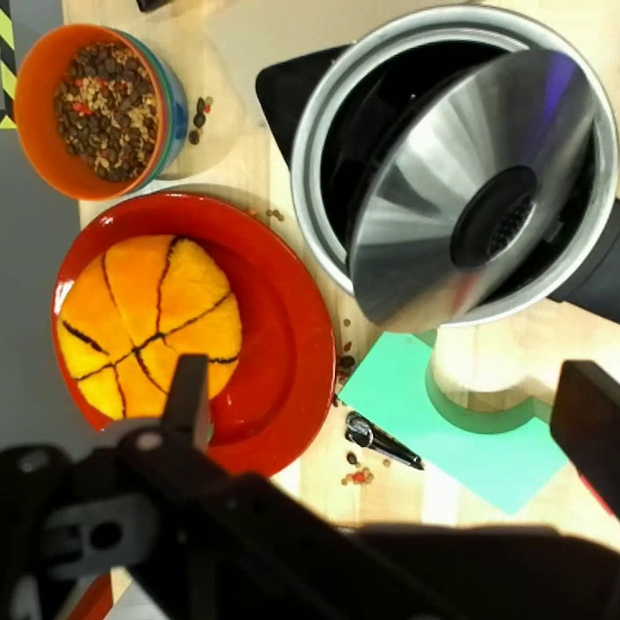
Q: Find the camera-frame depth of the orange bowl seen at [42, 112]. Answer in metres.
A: 0.476 metres.
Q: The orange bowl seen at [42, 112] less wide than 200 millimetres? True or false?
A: True.
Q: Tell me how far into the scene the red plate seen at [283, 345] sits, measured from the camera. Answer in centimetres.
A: 50.6 centimetres.
